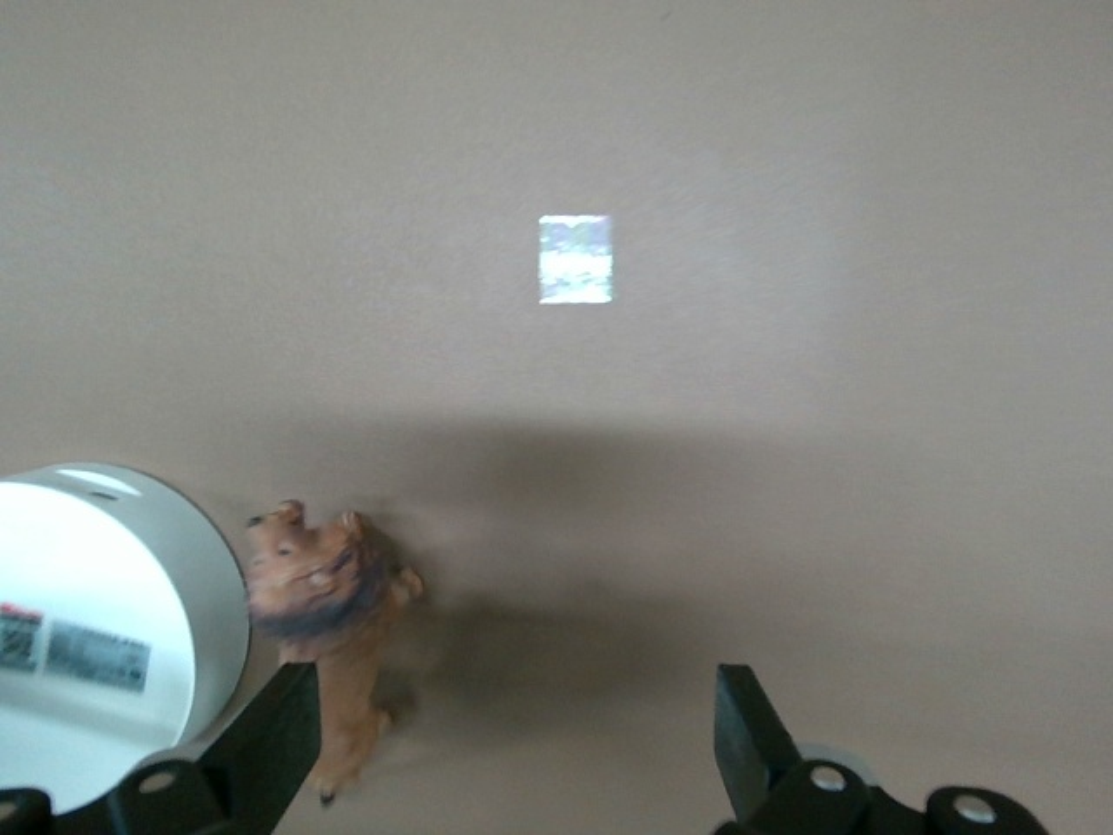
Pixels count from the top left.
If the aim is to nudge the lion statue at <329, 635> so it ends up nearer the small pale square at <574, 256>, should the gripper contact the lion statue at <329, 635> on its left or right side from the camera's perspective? left
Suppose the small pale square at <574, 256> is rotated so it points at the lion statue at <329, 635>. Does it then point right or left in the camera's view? left
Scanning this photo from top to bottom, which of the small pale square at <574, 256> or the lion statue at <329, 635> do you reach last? the lion statue
